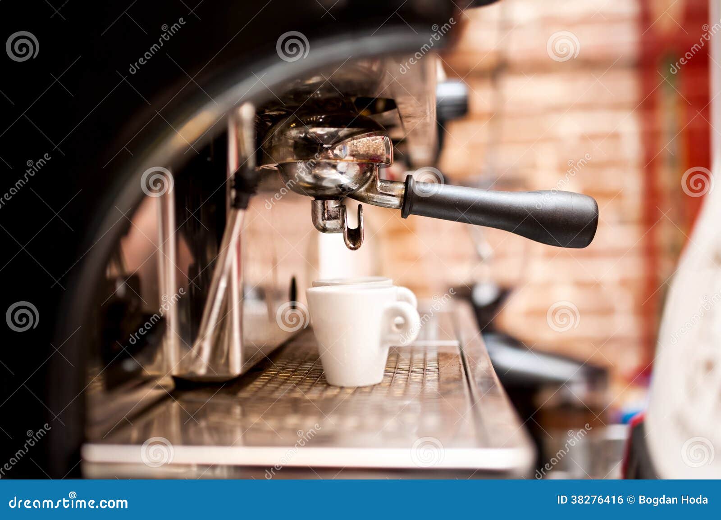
Judging from the image, the black portafilter handle near (509, 211) is about 11.8 cm long.
Judging from the image, the cup handle near (402, 327) is about 3.8 cm long.
A grasp on the cup handle near (402, 327) requires a jaw opening of about 2.5 cm.
